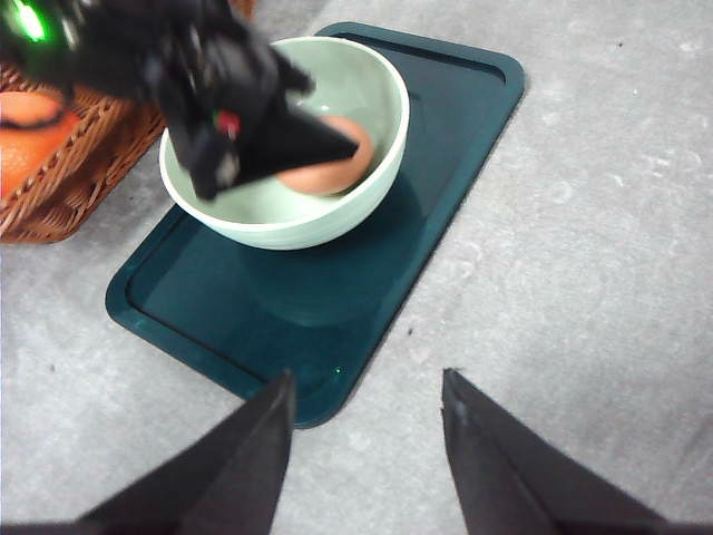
Find the depth of the spot at (339, 21). In mm, please. No need to be exact.
Measured from the camera, the spot at (339, 21) is 395 mm away.
Between the spot at (661, 405) and the spot at (416, 232), how much farther out is the latter? In mm, please. No need to be exact.
Subtracting the depth of the spot at (661, 405) from that of the spot at (416, 232) gives 60 mm.
dist the spot at (416, 232) to the spot at (308, 88)? In mm, please. No need to be exact.
Measured in 3D, the distance from the spot at (416, 232) to the spot at (308, 88) is 96 mm.
Along the viewing direction, how far away is the spot at (386, 433)? In mm, please. No need to be exact.
The camera sees the spot at (386, 433) at a depth of 239 mm.
Distance of the spot at (585, 424) from the lens? In mm, please. No need to be exact.
In camera coordinates, the spot at (585, 424) has a depth of 226 mm.
